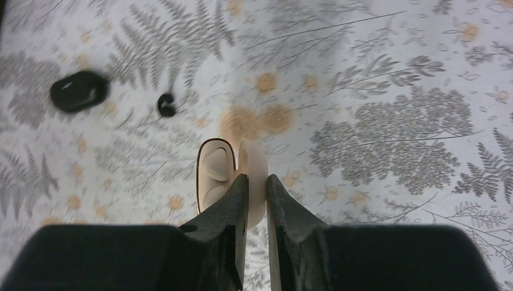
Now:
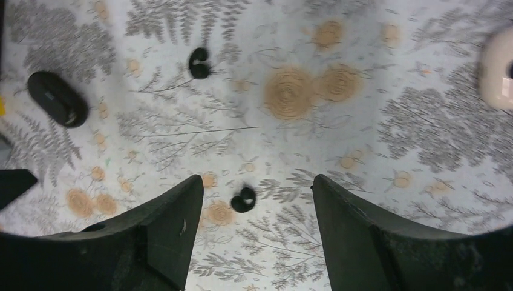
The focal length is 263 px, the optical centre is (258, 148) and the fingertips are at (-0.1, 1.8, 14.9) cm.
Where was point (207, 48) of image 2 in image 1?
[172, 93]
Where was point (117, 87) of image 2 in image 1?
[95, 125]
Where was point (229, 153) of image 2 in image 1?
[192, 178]
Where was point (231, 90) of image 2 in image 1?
[193, 126]
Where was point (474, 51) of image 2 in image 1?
[370, 95]
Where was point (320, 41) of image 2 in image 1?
[260, 88]
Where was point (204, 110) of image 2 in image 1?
[170, 143]
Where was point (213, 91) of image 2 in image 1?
[178, 127]
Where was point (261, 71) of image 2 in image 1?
[216, 110]
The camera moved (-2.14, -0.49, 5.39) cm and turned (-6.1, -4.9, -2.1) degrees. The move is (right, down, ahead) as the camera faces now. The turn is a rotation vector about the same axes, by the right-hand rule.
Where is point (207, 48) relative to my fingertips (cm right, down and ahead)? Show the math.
Match in image 1: (172, 93)
Lens distortion: small
Without the rotation = (172, 93) rotated by (6.1, 4.9, 2.1) degrees = (197, 62)
Shift in y = 62 - 48 = 14 px
Pixels from centre = 62 - 148 = -86 px
Depth = (focal length * move down - pixels from centre * move ahead) / shift = (263 * (-0.49) - (-86) * 5.39) / 14 = (-128.87 - (-463.54)) / 14 = 334.67 / 14 = 23.9 cm
Right of the camera = (x - centre x) * depth / focal length = (207 - 258) * 23.9 / 263 = -4.6 cm
Down from the camera = (y - centre y) * depth / focal length = (48 - 148) * 23.9 / 263 = -9.1 cm
Offset = (right, down, depth) - fingertips = (-4.6, -9.1, 23.9) - (-0.1, 1.8, 14.9) = (-4.5, -10.9, 9.0) cm
Would closing now pinch that exact spot? no
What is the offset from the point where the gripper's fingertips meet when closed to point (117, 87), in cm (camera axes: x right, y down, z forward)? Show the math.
Match in image 1: (95, 125)
Lens distortion: small
Without the rotation = (95, 125) rotated by (6.1, 4.9, 2.1) degrees = (124, 93)
Shift in x = 124 - 117 = 7 px, too small to triangulate
Depth by eye ≈ 26.4 cm
Right of the camera ≈ -14.4 cm
Down from the camera ≈ -6.2 cm
Offset = (right, down, depth) - fingertips = (-14.4, -6.2, 26.4) - (-0.1, 1.8, 14.9) = (-14.3, -8.0, 11.5) cm
Would closing now pinch that exact spot? no
